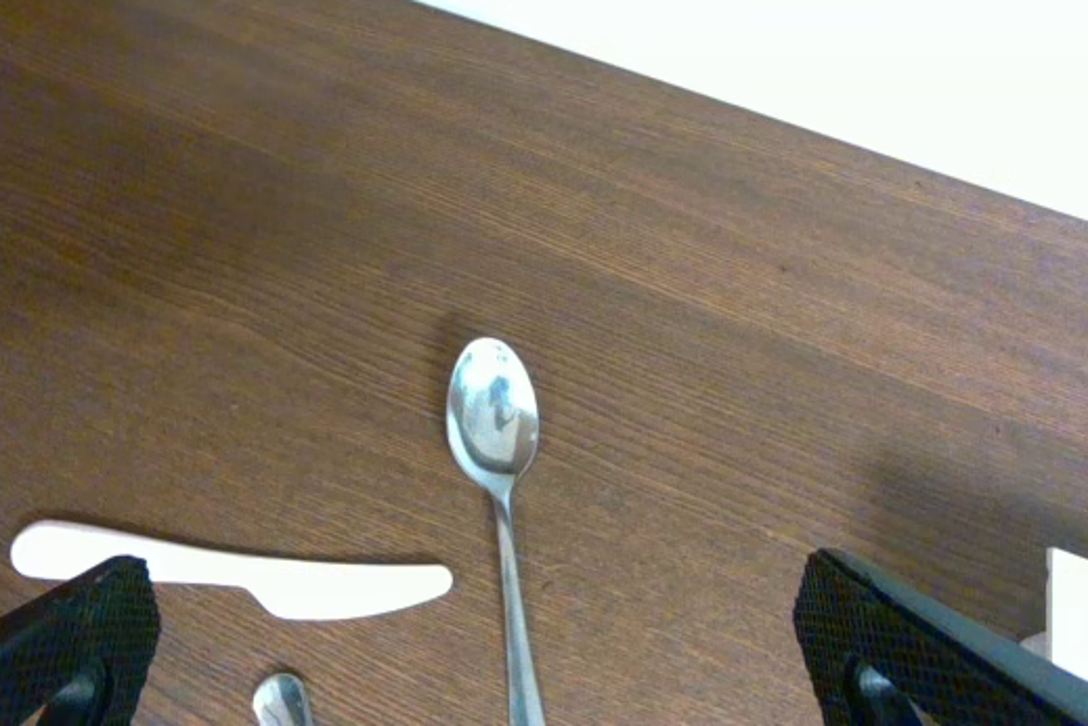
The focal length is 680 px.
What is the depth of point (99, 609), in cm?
8.2
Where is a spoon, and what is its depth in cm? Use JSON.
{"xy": [491, 393], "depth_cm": 29.6}
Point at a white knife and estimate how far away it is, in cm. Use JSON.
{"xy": [309, 590], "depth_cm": 27.6}
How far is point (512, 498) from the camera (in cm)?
29.9
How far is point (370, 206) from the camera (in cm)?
36.4
